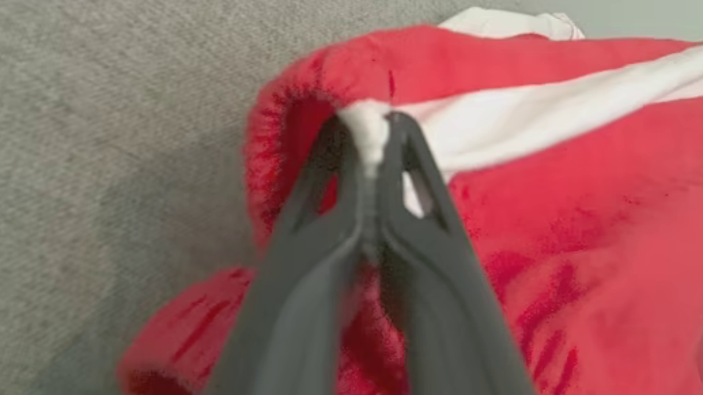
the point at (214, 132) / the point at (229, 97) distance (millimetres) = 10
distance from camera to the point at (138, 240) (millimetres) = 118
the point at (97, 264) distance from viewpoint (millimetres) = 111
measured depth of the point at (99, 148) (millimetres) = 114
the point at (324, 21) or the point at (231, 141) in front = point at (231, 141)
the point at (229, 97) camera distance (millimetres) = 140
